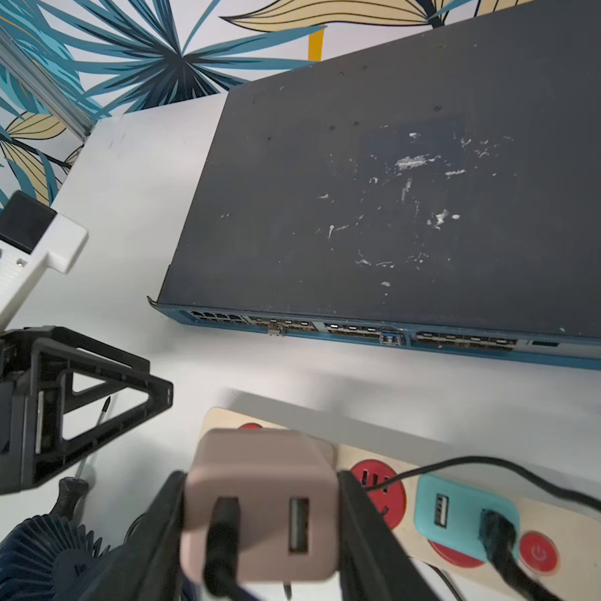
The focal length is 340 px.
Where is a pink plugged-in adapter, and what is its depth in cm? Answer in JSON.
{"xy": [269, 468], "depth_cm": 8.5}
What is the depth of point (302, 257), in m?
0.286
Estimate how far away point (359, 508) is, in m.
0.077
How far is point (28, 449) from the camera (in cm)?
16.1
